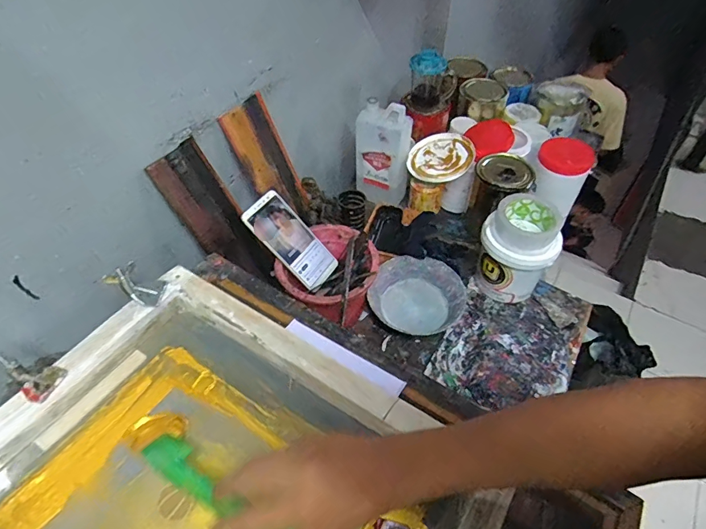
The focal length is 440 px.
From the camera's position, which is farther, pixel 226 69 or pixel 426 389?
pixel 226 69

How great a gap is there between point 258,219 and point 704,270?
2.024 metres

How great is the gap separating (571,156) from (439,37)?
50.9 cm

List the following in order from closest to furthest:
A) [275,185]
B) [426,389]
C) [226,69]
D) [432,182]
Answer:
[426,389] < [226,69] < [275,185] < [432,182]

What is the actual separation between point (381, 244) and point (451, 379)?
0.941 ft

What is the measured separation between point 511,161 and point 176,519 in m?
0.740

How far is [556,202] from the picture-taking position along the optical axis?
894 mm

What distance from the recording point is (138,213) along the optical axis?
0.654 m

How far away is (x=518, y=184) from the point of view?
77.4 cm

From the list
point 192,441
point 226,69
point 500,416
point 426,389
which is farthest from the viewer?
point 226,69

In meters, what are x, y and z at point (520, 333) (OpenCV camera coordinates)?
(0.285, 0.117, 0.728)

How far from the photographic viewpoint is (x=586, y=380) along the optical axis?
1254 millimetres

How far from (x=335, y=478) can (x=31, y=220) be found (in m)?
0.472

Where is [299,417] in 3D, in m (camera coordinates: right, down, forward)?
(-0.057, 0.166, 0.480)

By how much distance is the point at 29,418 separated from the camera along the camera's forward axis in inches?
17.68

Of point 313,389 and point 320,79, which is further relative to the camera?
point 320,79

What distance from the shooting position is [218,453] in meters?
0.454

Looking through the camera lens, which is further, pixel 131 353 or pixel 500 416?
pixel 131 353

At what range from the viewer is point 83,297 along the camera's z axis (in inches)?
24.80

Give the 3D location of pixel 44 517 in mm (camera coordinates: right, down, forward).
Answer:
(-279, 230, 416)

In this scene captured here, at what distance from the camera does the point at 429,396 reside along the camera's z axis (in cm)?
50.5

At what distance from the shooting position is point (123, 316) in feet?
1.704

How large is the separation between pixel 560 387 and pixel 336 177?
66.4 cm
